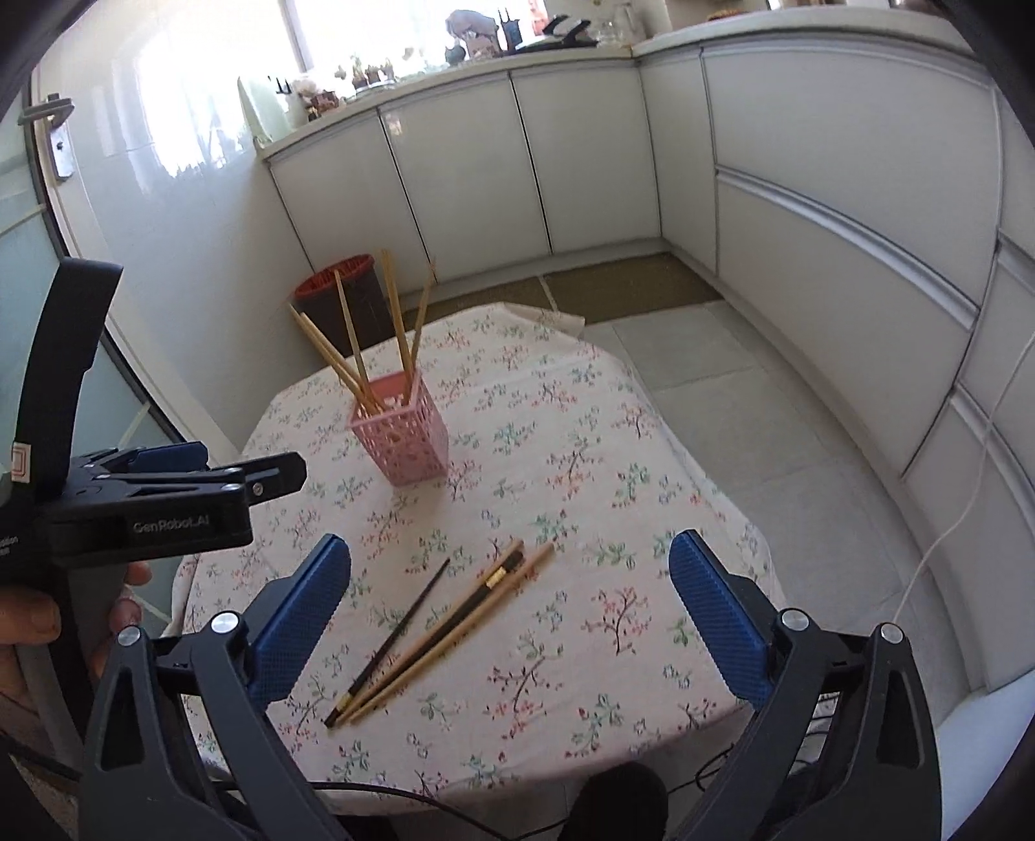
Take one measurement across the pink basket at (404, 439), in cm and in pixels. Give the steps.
Real size ≈ 12.2 cm
Edge pixels: (374, 380), (423, 480)
Apparent size = √((423 − 374)² + (480 − 380)²) = 111 px
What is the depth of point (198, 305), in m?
0.639
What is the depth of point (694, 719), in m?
0.202
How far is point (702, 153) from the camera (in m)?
0.754
